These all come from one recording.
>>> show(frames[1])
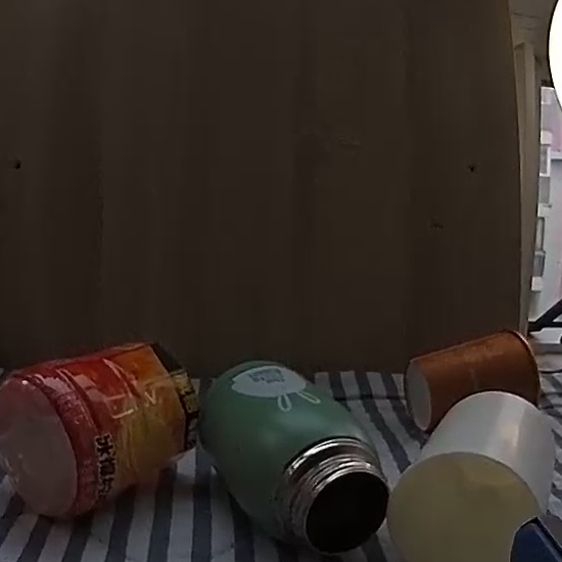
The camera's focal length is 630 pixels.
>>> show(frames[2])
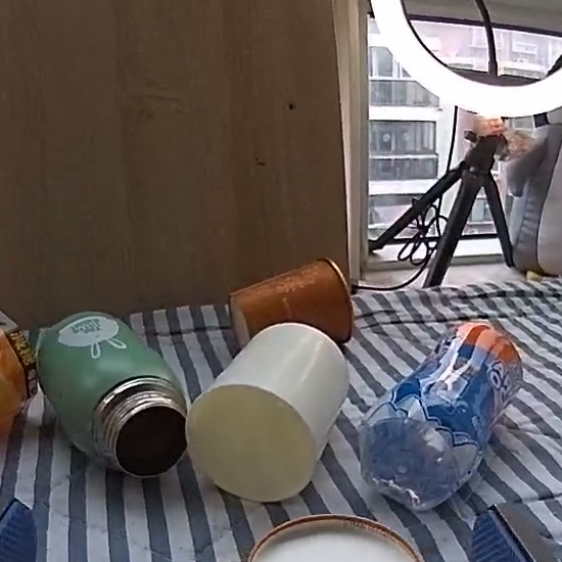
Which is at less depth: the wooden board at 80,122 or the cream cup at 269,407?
the cream cup
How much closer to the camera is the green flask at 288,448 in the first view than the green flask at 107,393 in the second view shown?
4.6cm
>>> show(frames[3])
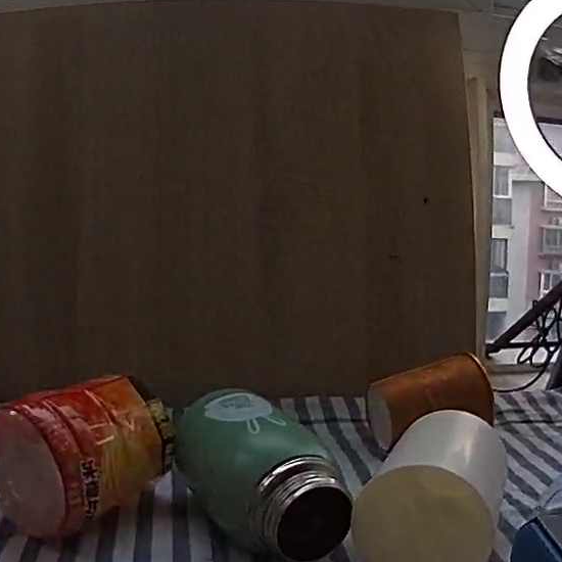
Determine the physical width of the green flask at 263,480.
7.5cm
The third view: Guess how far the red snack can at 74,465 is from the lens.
32.3cm
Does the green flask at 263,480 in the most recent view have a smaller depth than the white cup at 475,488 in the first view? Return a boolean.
false
